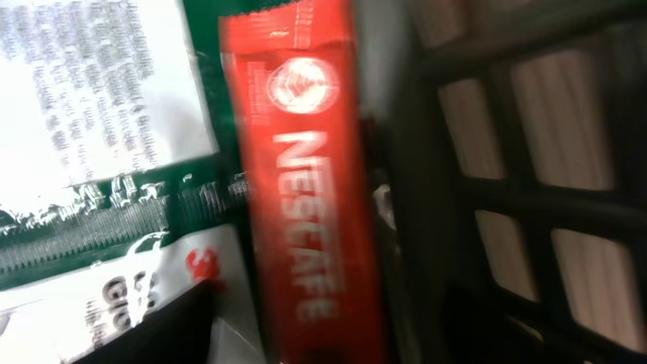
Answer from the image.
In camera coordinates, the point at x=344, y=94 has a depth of 80 mm.
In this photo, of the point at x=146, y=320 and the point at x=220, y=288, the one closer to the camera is the point at x=146, y=320.
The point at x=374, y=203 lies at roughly 93 mm from the camera.
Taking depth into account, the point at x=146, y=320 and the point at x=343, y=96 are 66 mm apart.
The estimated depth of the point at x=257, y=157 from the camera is 80 mm.
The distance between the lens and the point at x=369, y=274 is 86 mm.
